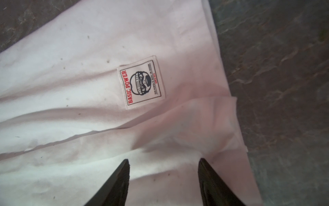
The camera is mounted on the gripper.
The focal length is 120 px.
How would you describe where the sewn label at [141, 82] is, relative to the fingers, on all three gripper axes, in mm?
19 left; 52 up; 46 forward

